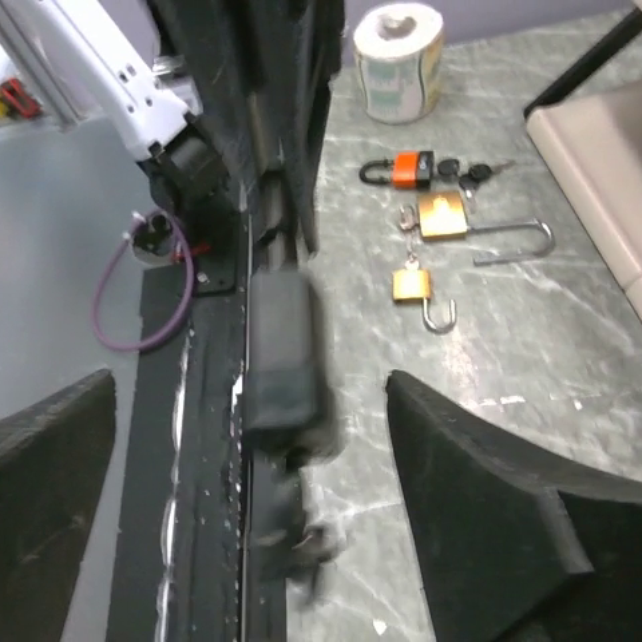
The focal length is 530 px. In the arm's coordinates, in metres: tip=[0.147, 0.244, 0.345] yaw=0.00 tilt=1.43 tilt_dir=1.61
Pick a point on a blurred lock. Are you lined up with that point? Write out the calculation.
Blurred lock: at (282, 341)
Where the gripper would land, going straight down: (250, 383)
Error right in the picture ≈ 0.011 m
Error up in the picture ≈ 0.008 m
Picture right, in the arm's axes = (cos(yaw), sin(yaw)) = (cos(0.00), sin(0.00)) = (1.000, 0.000)
Picture up, in the arm's axes = (-sin(yaw), cos(yaw)) = (0.000, 1.000)
Move = error right × picture right + error up × picture up = 0.011 × (1.000, 0.000) + 0.008 × (0.000, 1.000) = (0.011, 0.008) m
Goal = tip + move = (0.147, 0.244) + (0.011, 0.008) = (0.158, 0.252) m
Length of the move = √(0.011² + 0.008²) = 0.014 m
Lined up (within 0.02 m)? 0.014 < 0.02, so yes
